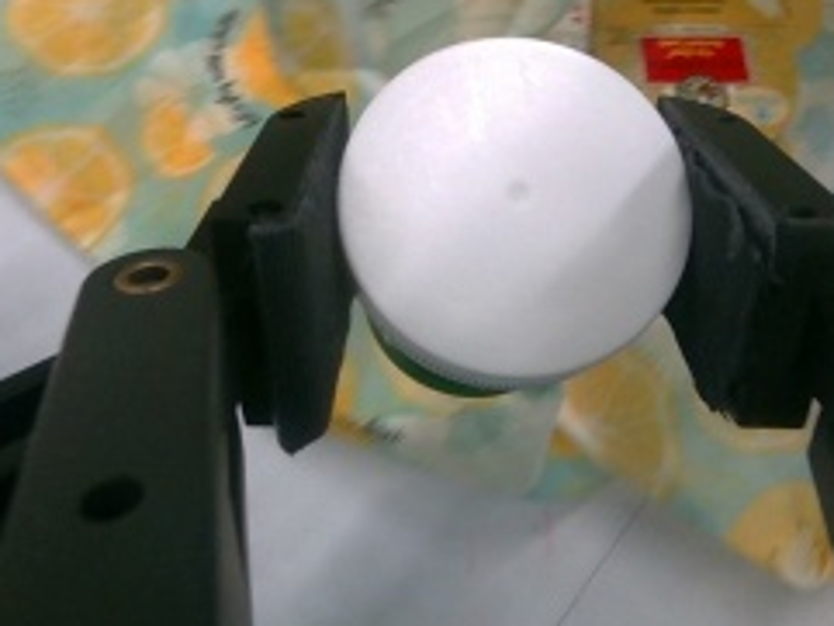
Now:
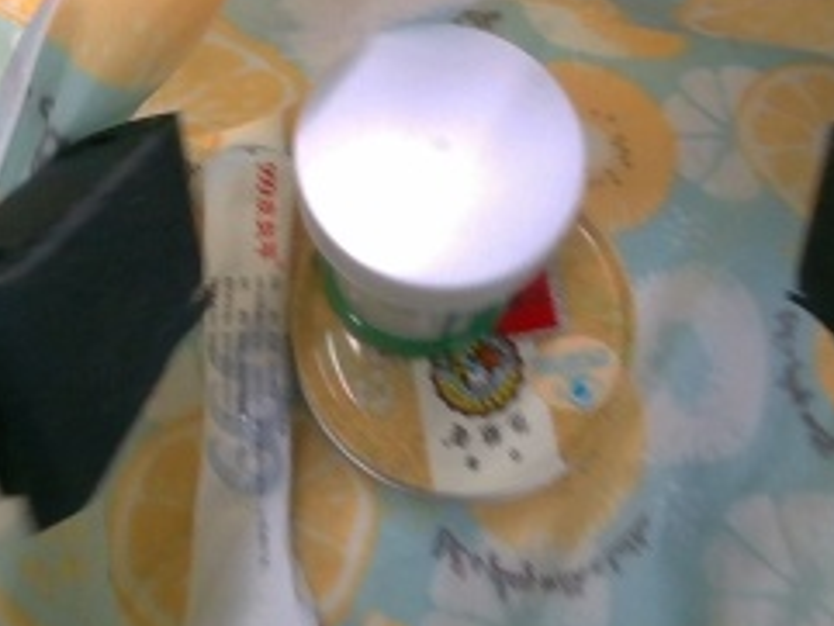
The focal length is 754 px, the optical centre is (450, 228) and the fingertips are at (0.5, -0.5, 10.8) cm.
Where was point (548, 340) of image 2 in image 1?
[743, 87]
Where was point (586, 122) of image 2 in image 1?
out of view
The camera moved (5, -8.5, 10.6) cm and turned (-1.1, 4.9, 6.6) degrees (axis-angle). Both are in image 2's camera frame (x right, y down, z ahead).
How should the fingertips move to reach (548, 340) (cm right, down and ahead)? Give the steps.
Match in image 1: (743, 87)
Lens distortion: small
With the camera's turn undone = (743, 87) rotated by (1.1, -4.9, -6.6) degrees = (654, 48)
Disparity in y = 48 - 340 = -292 px
Pixels from centre = 48 - 228 = -180 px
Depth = (focal length * move down - pixels from centre * move ahead) / disparity = (754 * (-8.5) - (-180) * 10.6) / (-292) = (-6409 - (-1908)) / (-292) = -4501 / (-292) = 15.4 cm
Right of the camera = (x - centre x) * depth / focal length = (548 - 450) * 15.4 / 754 = 2.0 cm
Down from the camera = (y - centre y) * depth / focal length = (340 - 228) * 15.4 / 754 = 2.3 cm
Offset = (right, down, depth) - fingertips = (2.0, 2.3, 15.4) - (0.5, -0.5, 10.8) = (1.5, 2.8, 4.6) cm
Is that point where the fingertips would close? no
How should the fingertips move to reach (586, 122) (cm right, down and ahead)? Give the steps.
Match in image 1: out of view, so can't triangulate
Depth by eye: about 19.6 cm
Right of the camera = (x - centre x) * depth / focal length = (586 - 450) * 19.6 / 754 = 3.5 cm
Down from the camera = (y - centre y) * depth / focal length = (122 - 228) * 19.6 / 754 = -2.8 cm
Offset = (right, down, depth) - fingertips = (3.5, -2.8, 19.6) - (0.5, -0.5, 10.8) = (3.0, -2.3, 8.8) cm
Is that point where the fingertips would close? no
